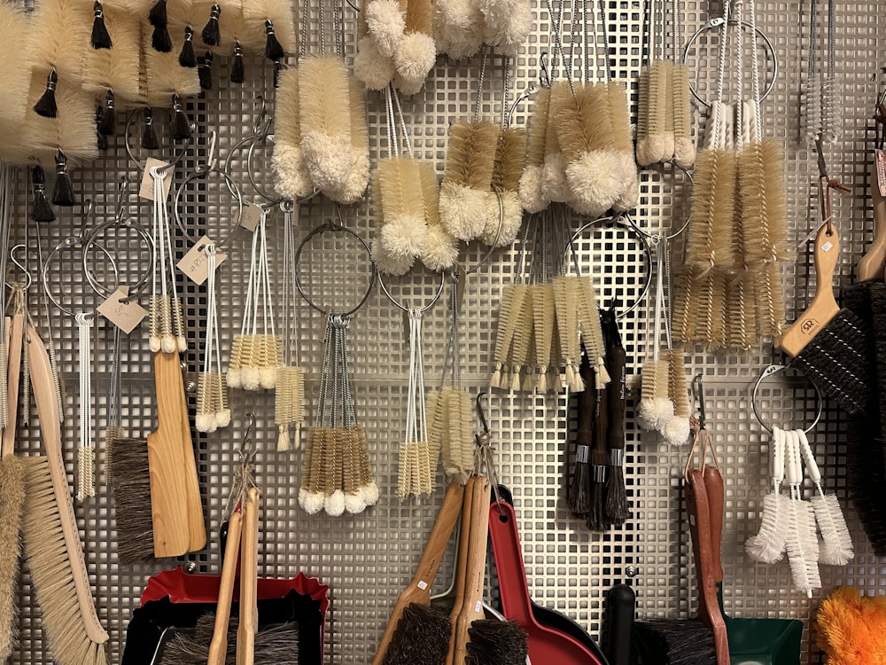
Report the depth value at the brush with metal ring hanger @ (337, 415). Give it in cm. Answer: 87.6 cm
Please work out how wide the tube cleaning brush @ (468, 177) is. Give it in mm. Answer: 56 mm
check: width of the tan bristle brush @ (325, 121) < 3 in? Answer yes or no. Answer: Yes
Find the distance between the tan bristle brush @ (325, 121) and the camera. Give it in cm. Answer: 80.3 cm
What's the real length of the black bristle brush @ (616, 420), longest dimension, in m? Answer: 0.258 m
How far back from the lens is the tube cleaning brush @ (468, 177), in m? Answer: 0.827 m
